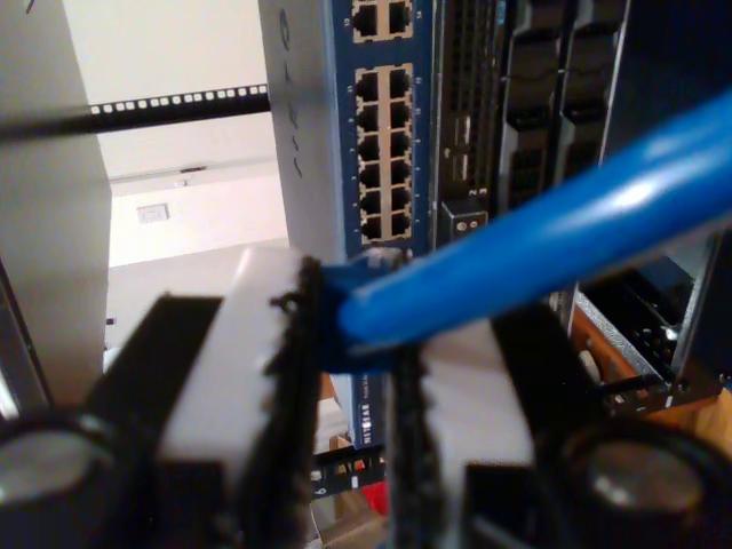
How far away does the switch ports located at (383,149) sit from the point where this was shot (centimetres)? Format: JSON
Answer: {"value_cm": 32.7}
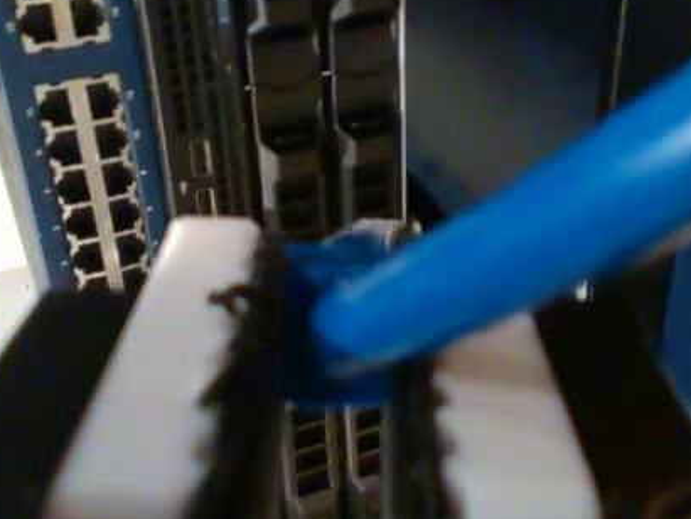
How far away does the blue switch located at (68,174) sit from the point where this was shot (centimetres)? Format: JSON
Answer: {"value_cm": 34.5}
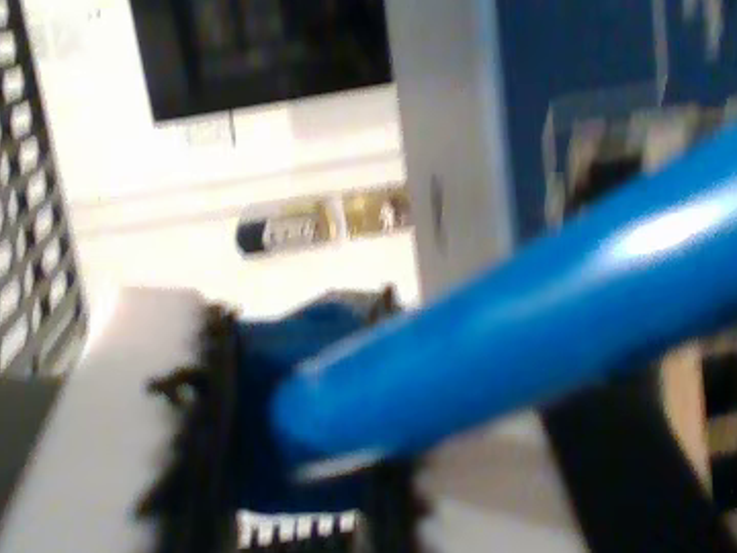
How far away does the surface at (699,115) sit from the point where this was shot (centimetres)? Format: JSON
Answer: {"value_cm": 17.9}
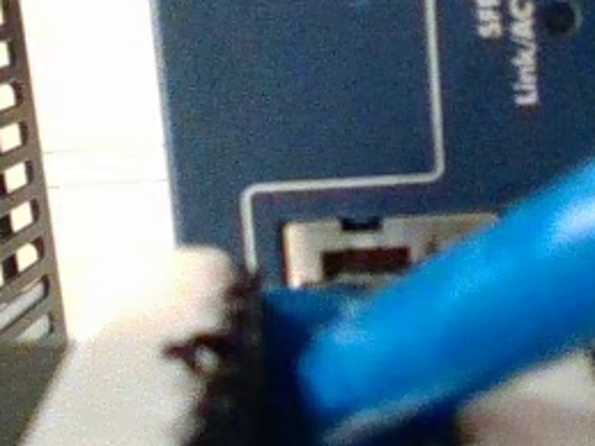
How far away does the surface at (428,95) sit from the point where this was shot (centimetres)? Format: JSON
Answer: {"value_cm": 11.5}
